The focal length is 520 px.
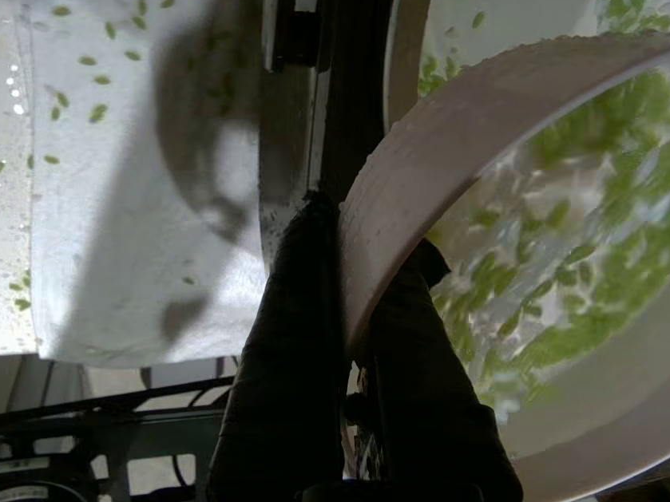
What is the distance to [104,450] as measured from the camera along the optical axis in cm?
40.7

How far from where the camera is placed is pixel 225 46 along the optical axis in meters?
0.291

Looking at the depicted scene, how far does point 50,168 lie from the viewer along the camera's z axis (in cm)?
29.3

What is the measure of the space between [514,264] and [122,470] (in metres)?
0.401

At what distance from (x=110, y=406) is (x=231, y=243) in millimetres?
180

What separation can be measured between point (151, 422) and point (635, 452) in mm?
349

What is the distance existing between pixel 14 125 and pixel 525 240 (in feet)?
0.889

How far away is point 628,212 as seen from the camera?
0.499ft

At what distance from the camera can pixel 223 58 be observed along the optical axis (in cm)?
29.4

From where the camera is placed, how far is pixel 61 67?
26.7 centimetres

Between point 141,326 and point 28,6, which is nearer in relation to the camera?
point 28,6

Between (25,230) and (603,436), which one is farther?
(25,230)

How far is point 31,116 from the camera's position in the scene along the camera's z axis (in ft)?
0.900

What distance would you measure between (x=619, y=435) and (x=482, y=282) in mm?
72

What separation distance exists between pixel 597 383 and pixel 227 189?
0.790 ft

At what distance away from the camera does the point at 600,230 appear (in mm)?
154

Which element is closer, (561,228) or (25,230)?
(561,228)

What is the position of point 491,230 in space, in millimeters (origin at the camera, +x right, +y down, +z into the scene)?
(44, -6, 151)

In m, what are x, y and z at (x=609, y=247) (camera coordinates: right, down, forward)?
(0.079, -0.001, 0.156)

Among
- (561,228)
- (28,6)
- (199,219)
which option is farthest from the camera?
(199,219)

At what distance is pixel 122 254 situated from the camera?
0.340 metres

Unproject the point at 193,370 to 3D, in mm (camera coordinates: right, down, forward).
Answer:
(-118, 99, 421)

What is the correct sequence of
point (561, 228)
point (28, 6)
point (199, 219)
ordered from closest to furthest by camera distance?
1. point (561, 228)
2. point (28, 6)
3. point (199, 219)
